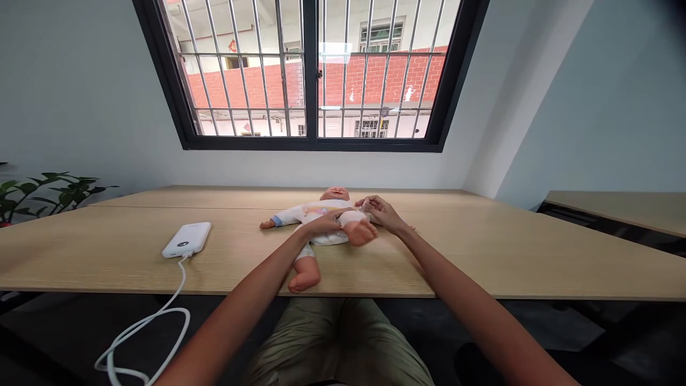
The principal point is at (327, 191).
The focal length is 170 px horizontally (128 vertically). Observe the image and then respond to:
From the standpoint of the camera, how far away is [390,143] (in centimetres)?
98.4

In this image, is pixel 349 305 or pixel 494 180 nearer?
pixel 349 305

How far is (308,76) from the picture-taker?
792 mm

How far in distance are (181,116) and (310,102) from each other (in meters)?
0.684

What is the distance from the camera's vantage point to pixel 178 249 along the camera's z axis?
15.19 inches

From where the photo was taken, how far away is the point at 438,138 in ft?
3.036

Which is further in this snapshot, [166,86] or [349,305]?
[166,86]

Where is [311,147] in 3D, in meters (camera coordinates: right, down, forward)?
(-0.092, -0.331, 0.948)

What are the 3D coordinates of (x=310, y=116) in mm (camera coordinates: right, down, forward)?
(-89, -515, 875)

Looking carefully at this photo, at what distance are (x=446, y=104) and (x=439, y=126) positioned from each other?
13.3 cm

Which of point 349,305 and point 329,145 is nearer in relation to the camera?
point 349,305

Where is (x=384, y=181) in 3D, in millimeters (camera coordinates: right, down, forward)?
(511, -128, 1530)

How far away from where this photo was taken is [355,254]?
40.0 cm

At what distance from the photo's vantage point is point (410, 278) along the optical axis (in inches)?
12.96

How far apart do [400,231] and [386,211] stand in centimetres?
6.4

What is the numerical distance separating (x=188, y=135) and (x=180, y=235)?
842 mm

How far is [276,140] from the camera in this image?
0.937 metres

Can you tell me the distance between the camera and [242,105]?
427.0 centimetres

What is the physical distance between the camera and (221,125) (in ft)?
19.097

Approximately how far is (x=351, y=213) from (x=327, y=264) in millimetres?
151

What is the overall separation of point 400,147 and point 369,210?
78.5 centimetres
